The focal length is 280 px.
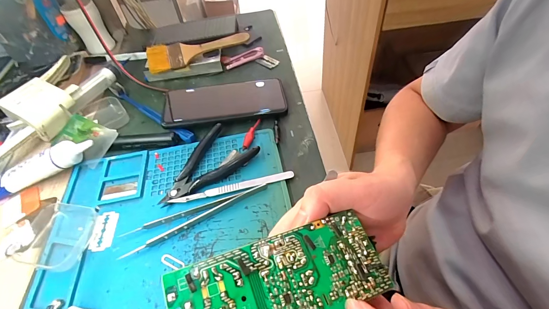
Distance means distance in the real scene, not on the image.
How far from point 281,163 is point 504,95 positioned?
0.225 metres

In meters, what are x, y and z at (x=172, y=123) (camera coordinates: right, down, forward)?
(-0.130, -0.040, 0.358)

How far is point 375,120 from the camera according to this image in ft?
3.620

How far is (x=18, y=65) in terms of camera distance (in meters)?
0.475

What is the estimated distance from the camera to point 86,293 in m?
0.251

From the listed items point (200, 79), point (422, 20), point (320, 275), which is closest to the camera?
point (320, 275)

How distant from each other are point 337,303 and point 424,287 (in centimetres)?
21.8

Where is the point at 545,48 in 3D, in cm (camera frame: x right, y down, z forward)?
(21.6, -8.4, 22.4)

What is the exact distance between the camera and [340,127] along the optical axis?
1.272 meters

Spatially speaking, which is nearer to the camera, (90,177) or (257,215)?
(257,215)

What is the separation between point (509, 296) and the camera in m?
0.254

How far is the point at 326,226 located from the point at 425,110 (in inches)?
9.82

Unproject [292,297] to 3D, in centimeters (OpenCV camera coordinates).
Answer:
(1.1, 8.6, 16.8)

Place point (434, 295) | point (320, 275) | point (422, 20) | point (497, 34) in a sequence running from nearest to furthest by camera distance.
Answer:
point (320, 275) → point (497, 34) → point (434, 295) → point (422, 20)

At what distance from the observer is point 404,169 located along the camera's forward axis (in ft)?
0.817

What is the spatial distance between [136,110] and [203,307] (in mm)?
339

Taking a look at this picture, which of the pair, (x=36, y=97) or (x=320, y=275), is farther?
(x=36, y=97)

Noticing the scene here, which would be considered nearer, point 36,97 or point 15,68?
point 36,97

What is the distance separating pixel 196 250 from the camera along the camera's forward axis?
269mm

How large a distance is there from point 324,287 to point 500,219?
19.9 cm

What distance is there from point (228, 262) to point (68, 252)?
205mm

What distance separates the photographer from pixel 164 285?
162 mm

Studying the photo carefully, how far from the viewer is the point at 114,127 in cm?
38.7
